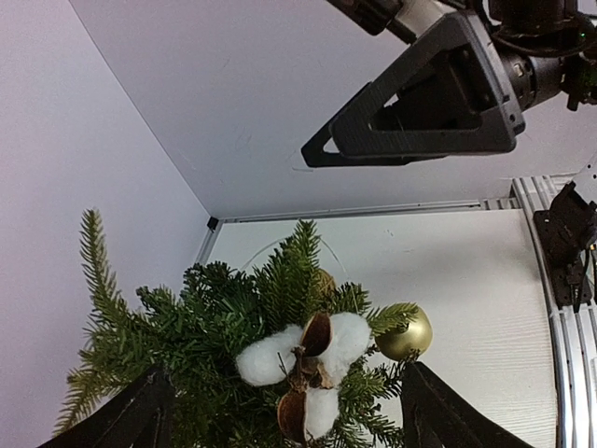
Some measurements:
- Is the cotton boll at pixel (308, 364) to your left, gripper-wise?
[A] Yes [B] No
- B
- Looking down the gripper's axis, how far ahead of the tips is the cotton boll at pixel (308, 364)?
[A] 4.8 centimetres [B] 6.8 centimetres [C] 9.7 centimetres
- A
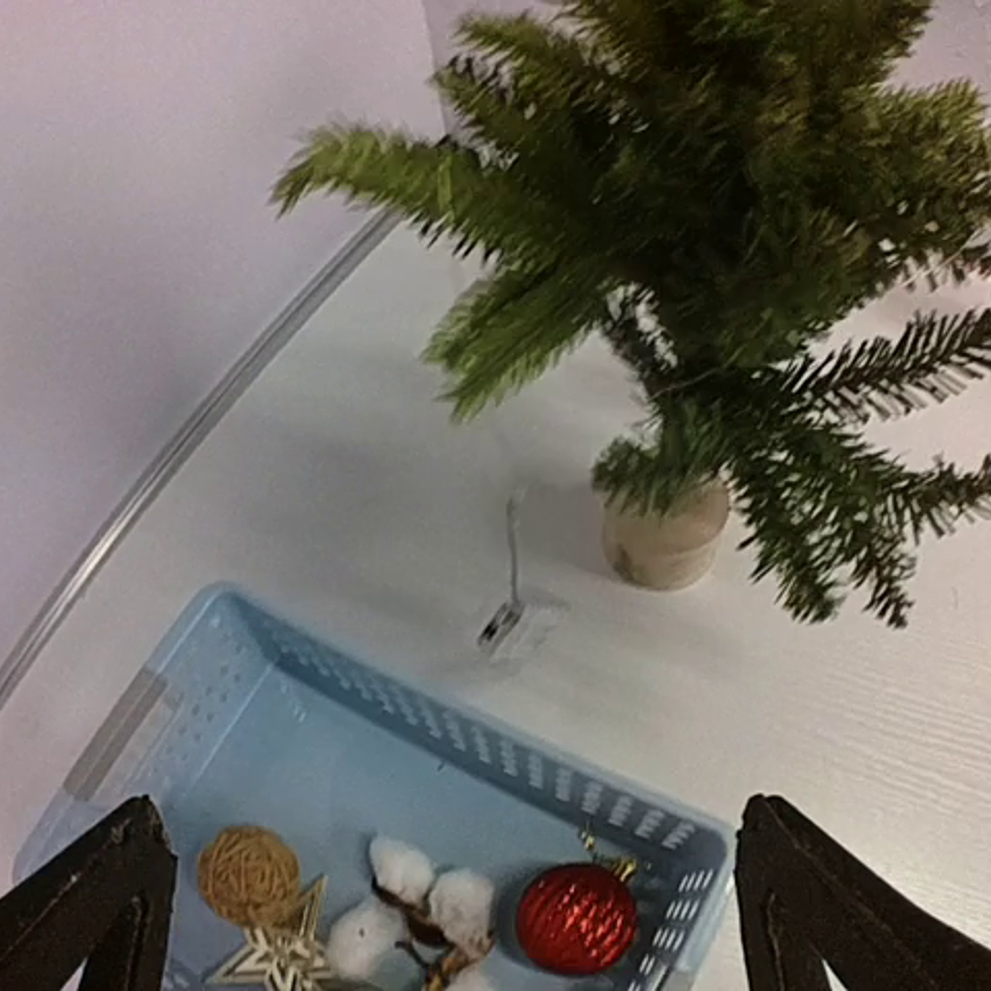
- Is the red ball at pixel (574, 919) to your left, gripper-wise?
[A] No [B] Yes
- A
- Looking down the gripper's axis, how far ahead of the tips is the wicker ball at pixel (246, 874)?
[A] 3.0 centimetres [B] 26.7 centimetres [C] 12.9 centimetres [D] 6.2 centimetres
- C
